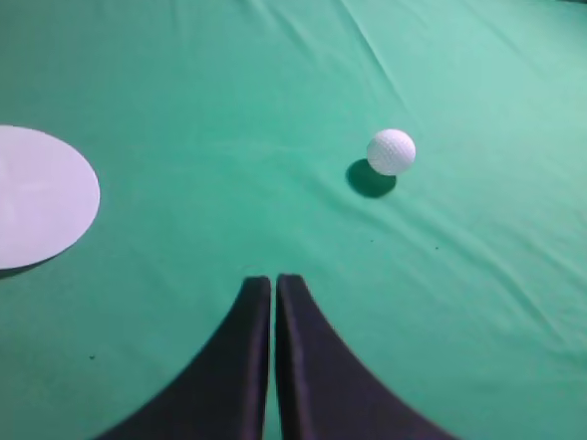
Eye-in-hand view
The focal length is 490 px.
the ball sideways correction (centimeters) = right 9.6
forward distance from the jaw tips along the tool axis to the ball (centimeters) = 28.1
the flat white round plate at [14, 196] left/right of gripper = left
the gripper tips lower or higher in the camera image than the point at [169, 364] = higher
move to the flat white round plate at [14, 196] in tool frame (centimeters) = left 16.9, down 5.0, forward 19.6
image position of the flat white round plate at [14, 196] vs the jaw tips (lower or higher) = higher
